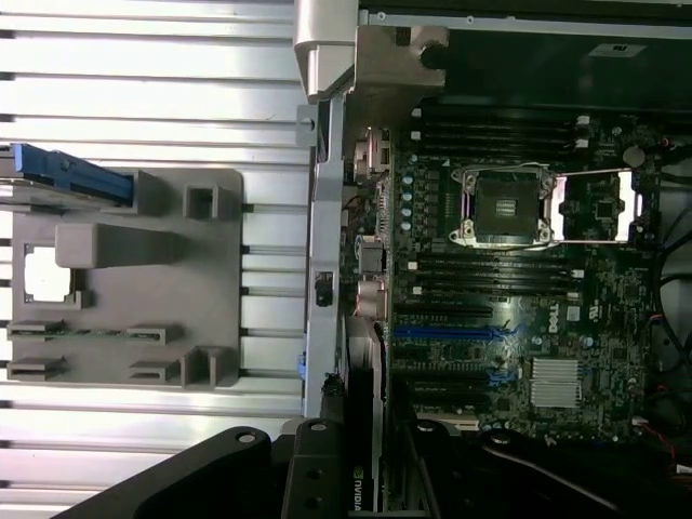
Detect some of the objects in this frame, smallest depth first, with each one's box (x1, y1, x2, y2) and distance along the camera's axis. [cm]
silver heatsink: [531, 358, 582, 408]; 38.5 cm
green computer motherboard: [381, 105, 669, 441]; 38.6 cm

